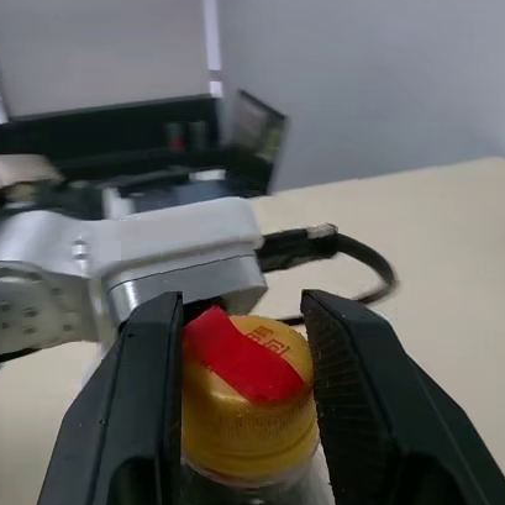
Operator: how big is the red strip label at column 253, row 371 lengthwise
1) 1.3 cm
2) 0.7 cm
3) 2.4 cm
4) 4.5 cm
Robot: 3
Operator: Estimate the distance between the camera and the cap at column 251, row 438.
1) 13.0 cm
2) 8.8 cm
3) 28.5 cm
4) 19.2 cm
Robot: 2
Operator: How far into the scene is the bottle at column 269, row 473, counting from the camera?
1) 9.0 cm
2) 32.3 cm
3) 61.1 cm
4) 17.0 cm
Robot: 1
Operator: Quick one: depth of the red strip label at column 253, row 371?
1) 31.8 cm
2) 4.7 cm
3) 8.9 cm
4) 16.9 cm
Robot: 3
